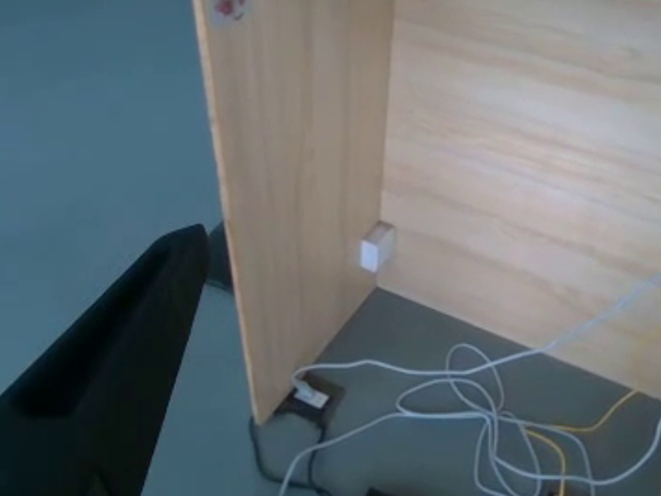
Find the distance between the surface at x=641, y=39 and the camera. 872 millimetres
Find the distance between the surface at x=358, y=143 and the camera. 1108 millimetres
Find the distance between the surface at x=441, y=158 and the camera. 1161 millimetres
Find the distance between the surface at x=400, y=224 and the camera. 1305 millimetres
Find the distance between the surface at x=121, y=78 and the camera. 2130 millimetres
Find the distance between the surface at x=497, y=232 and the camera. 1191 millimetres
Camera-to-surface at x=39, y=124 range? 1987 millimetres
